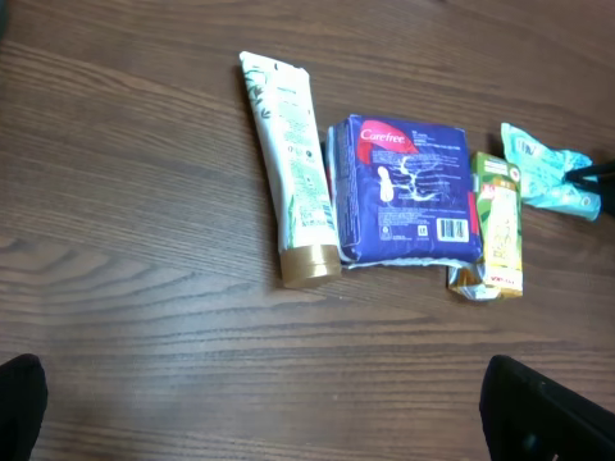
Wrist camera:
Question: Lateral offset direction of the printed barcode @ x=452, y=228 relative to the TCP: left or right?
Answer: right

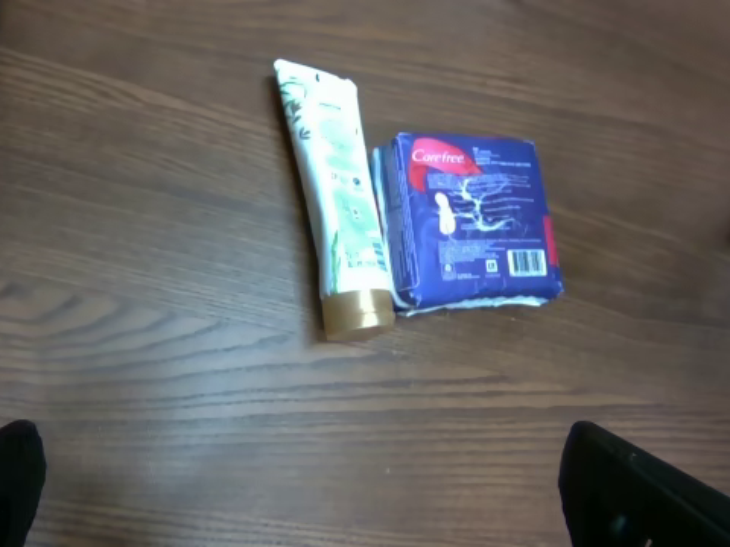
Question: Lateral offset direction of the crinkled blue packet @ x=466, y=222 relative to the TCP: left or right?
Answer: right

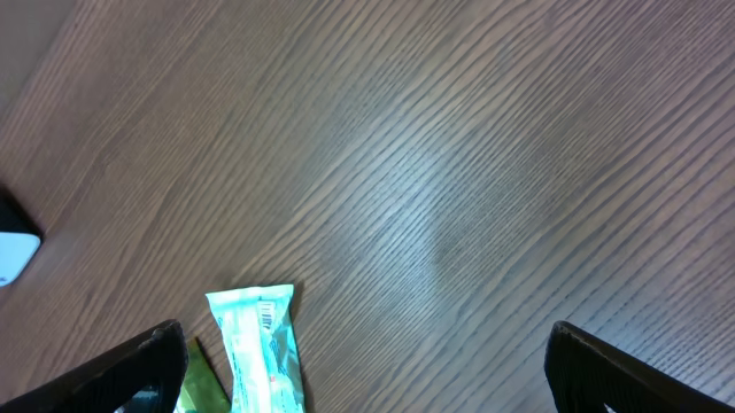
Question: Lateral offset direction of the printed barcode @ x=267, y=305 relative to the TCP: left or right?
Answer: left

